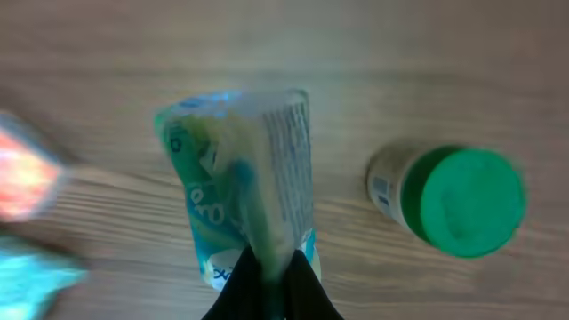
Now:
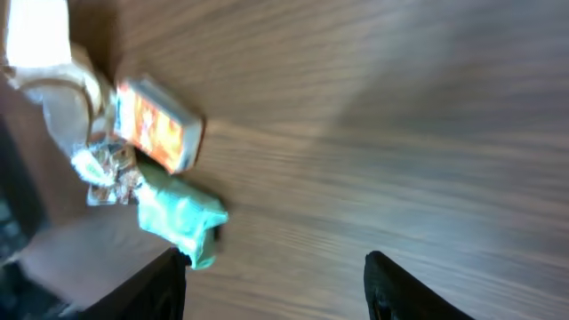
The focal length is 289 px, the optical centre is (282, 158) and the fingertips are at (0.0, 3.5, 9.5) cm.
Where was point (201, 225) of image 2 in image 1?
[39, 291]
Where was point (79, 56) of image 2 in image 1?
out of view
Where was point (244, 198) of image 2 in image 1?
[104, 252]
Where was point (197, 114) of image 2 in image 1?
[59, 154]
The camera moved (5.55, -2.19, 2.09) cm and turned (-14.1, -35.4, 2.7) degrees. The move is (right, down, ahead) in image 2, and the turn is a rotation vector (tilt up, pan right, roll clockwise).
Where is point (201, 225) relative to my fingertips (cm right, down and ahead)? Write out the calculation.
Same point in image 1: (39, 291)
Lens distortion: small
With the camera's turn undone = (39, 291) rotated by (14.1, 35.4, -2.7) degrees = (269, 196)
Parallax in x = 269 - 201 = 68 px
Pixels from centre = 269 - 282 = -13 px
Depth = (focal length * move right - pixels from centre * move ahead) / parallax = (289 * 5.55 - (-13) * 2.09) / 68 = (1603.95 - (-27.17)) / 68 = 1631.12 / 68 = 24.0 cm
Right of the camera = (x - centre x) * depth / focal length = (201 - 282) * 24.0 / 289 = -6.7 cm
Down from the camera = (y - centre y) * depth / focal length = (225 - 158) * 24.0 / 289 = 5.6 cm
From the fingertips = (right, down, depth) - fingertips = (-6.7, 5.6, 24.0) - (0.0, 3.5, 9.5) = (-6.7, 2.1, 14.5) cm
Is that point where the fingertips would close? no
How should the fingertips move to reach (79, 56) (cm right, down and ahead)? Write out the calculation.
Same point in image 1: out of view, so can't triangulate
Estimated depth ~ 23.0 cm
Right of the camera ~ -16.3 cm
Down from the camera ~ -8.3 cm
From the fingertips = (right, down, depth) - fingertips = (-16.3, -8.3, 23.0) - (0.0, 3.5, 9.5) = (-16.3, -11.8, 13.5) cm
Is that point where the fingertips would close? no
